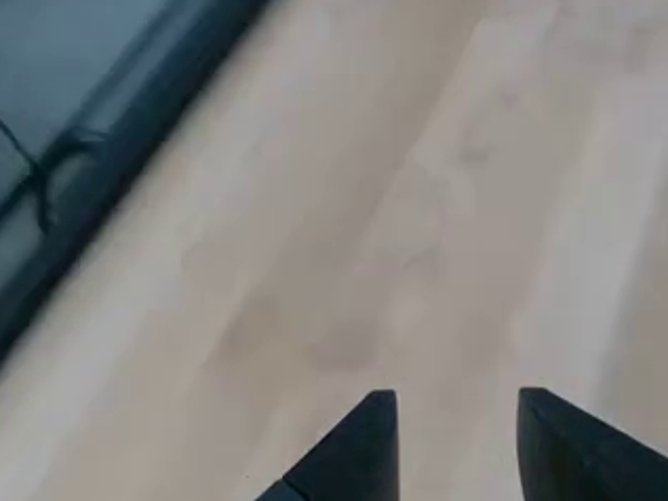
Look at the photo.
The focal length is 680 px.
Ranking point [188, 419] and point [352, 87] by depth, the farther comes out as point [352, 87].
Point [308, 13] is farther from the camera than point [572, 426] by forty-one centimetres.
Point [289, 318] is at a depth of thirty-five centimetres.
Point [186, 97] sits forty-six centimetres from the camera.
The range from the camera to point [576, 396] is twenty-nine centimetres.
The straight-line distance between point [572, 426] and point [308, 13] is forty-six centimetres.
